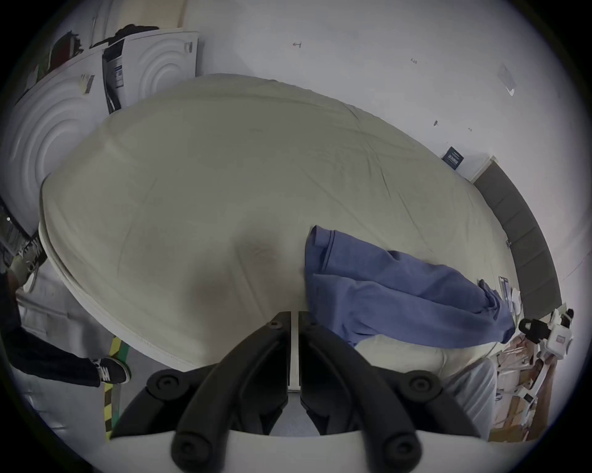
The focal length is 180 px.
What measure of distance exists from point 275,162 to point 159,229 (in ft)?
0.63

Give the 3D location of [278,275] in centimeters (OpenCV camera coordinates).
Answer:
(-1.8, 3.9, 17.5)

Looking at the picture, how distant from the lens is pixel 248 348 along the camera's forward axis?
66 millimetres

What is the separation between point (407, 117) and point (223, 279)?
130.0cm

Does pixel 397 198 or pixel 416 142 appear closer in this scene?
pixel 397 198

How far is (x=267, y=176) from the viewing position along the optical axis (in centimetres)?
24.1

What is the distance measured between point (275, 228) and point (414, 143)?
0.93 m

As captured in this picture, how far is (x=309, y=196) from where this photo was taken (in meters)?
0.24

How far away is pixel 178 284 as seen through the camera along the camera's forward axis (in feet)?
0.47

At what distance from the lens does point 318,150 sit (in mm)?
315

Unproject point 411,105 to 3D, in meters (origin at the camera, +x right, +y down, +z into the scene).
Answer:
(0.719, -0.824, 0.728)

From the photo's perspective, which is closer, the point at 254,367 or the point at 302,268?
the point at 254,367

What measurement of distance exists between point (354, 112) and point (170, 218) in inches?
31.86

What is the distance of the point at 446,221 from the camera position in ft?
1.11

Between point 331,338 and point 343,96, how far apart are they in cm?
120.3

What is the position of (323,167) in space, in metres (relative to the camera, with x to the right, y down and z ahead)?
(0.048, -0.122, 0.288)

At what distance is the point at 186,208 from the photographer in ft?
0.60

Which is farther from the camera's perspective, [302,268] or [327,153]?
[327,153]

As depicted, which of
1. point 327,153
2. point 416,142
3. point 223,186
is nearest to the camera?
point 223,186

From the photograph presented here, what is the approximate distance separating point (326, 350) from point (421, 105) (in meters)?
1.33

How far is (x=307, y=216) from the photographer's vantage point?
221 millimetres

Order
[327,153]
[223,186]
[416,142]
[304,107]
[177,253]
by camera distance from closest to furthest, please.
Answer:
[177,253], [223,186], [327,153], [304,107], [416,142]

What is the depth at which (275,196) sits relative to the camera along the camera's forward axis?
224 mm
